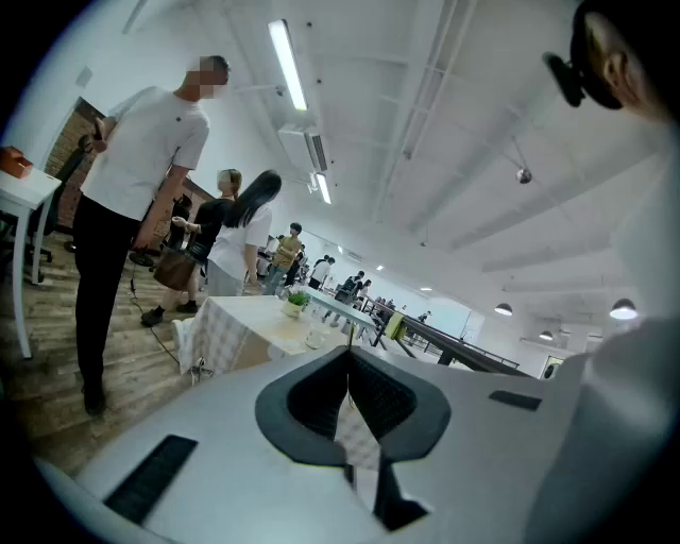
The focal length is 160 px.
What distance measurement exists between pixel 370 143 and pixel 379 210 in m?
1.613

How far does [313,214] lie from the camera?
4.293 metres

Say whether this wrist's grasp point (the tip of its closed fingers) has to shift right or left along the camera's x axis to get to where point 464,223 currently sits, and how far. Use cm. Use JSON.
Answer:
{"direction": "right", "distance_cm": 244.7}

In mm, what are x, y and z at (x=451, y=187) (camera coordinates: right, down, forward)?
(1795, -1364, 2150)

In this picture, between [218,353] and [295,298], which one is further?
[295,298]

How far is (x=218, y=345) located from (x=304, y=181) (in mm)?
3333

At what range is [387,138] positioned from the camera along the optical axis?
185.5cm

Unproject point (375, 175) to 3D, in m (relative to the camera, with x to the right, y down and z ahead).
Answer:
(0.628, -1.757, 2.675)

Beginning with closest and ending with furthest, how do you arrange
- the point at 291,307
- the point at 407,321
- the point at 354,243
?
the point at 291,307, the point at 407,321, the point at 354,243

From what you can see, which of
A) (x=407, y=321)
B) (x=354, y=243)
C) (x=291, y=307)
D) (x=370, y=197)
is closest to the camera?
(x=291, y=307)

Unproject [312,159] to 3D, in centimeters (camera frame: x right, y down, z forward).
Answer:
(-45.3, -174.3, 220.1)

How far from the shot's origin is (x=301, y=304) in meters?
0.844

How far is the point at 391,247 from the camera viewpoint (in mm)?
3958

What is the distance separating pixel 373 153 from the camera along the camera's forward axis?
7.256ft

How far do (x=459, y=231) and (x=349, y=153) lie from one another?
107.10 inches

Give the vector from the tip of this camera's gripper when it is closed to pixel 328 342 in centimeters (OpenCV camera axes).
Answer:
(-7.5, 32.2, 67.4)

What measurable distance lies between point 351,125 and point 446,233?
9.485 feet

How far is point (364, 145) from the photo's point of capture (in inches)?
83.26

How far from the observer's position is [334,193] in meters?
3.733

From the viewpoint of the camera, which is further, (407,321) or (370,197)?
(370,197)

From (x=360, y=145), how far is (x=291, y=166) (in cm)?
162.9

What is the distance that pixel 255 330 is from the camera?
1.786ft

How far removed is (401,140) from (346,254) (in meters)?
2.985

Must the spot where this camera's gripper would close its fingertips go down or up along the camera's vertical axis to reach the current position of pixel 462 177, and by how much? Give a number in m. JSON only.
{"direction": "up", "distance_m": 1.462}

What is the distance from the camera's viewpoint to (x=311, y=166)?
2.354m

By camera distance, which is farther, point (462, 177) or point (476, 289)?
point (476, 289)

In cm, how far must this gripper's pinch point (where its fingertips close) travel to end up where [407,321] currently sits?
130.7
